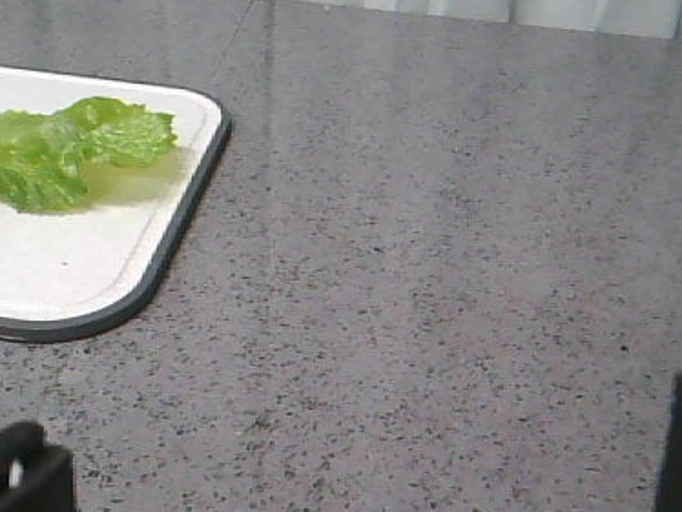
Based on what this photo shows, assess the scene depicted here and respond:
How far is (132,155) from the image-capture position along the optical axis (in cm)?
45.4

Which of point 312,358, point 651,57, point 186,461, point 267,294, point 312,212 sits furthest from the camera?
point 651,57

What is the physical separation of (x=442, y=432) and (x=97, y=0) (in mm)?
502

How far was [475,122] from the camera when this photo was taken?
58.8cm

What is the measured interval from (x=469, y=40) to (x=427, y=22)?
0.046m

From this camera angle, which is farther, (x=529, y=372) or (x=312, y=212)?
(x=312, y=212)

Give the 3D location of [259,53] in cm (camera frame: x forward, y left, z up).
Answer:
(65.1, 5.9, 14.7)

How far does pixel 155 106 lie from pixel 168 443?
275 millimetres

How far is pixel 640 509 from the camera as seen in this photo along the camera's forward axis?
1.090 feet

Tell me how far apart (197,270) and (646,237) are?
242 mm

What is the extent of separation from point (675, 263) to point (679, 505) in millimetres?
386

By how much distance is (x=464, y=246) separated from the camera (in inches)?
18.30

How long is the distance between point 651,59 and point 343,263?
39.6 cm

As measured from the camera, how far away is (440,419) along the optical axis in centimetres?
36.0

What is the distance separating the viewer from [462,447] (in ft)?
1.146

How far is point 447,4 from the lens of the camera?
747mm

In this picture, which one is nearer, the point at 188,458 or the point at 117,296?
the point at 188,458

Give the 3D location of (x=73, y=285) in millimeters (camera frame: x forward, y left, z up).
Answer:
(401, 119, -13)

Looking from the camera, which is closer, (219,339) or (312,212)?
(219,339)

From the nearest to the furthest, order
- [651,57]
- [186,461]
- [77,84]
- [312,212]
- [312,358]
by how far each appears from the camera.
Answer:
[186,461] → [312,358] → [312,212] → [77,84] → [651,57]

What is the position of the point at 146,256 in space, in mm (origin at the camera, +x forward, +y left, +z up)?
(424, 92, 0)

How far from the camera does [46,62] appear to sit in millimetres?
605

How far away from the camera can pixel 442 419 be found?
0.360m
